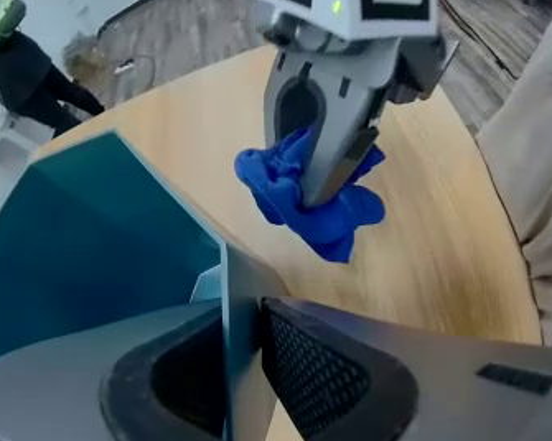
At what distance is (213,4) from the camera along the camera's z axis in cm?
198.7

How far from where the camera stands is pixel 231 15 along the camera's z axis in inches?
72.36

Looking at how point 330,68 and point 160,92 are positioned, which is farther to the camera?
point 160,92

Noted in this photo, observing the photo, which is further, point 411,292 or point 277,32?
point 411,292

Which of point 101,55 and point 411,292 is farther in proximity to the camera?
point 101,55

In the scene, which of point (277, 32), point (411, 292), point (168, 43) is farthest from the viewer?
point (168, 43)

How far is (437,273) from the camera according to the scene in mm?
332

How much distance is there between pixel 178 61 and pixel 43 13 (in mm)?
2063

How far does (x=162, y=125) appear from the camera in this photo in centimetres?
52.3

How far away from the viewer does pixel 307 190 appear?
0.581ft

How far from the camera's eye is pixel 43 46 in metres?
1.63

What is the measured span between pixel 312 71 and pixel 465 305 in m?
0.37

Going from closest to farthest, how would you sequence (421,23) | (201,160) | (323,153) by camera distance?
(421,23)
(323,153)
(201,160)

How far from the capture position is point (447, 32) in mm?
1271

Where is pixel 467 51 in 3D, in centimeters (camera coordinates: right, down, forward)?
(130.6, -104.7, 121.6)

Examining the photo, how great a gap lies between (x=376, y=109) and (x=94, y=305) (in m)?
0.28

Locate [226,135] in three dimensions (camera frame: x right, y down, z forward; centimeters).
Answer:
(-9.8, -17.0, 47.3)

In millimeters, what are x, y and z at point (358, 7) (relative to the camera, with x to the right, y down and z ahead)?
(35, -83, 76)

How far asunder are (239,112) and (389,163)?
31.0 centimetres

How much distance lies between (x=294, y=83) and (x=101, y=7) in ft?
14.26

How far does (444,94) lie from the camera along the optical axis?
1.299 ft

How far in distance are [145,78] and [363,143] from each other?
2.42m

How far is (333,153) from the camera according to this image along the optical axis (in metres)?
0.15
